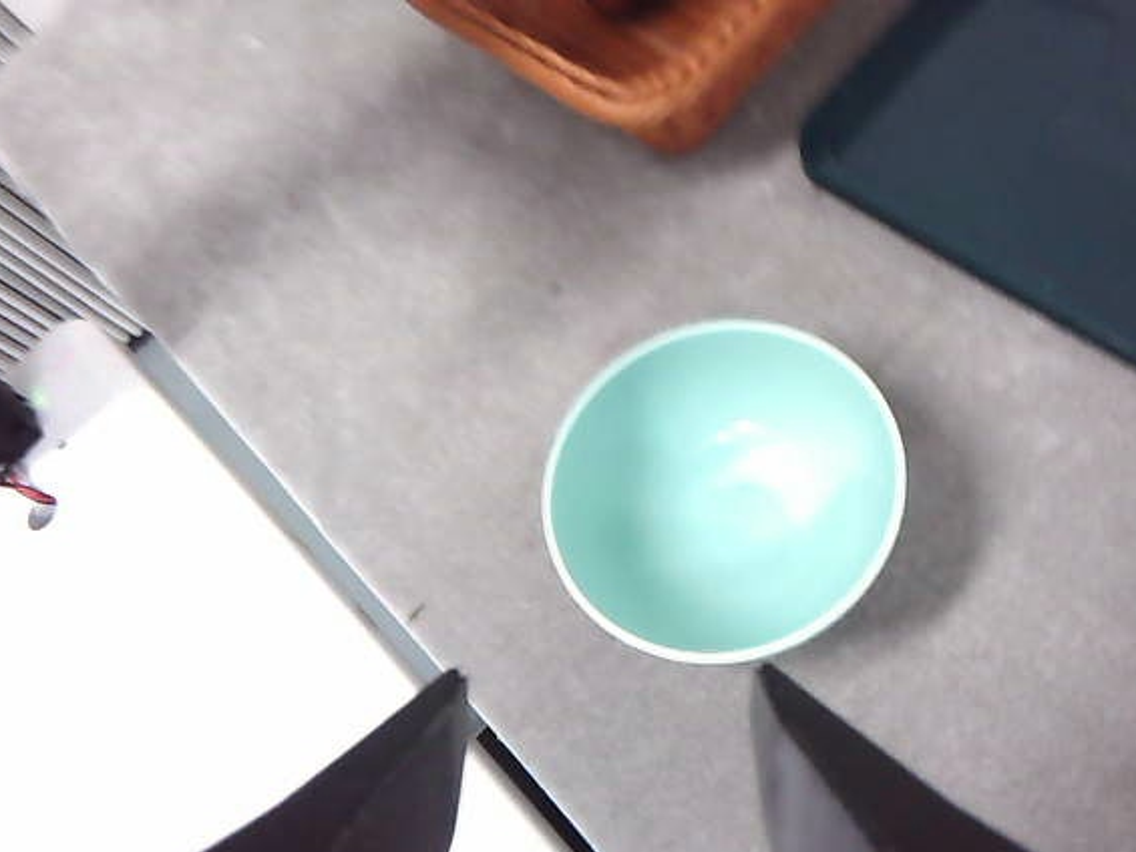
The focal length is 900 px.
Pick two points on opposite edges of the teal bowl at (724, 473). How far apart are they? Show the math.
Actual span ~ 12.2 cm
Edge pixels: (543, 492), (903, 492)
Span in pixels = 903 - 543 = 360 px
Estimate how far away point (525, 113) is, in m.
0.46
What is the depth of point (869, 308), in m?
0.36
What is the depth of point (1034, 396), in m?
0.33
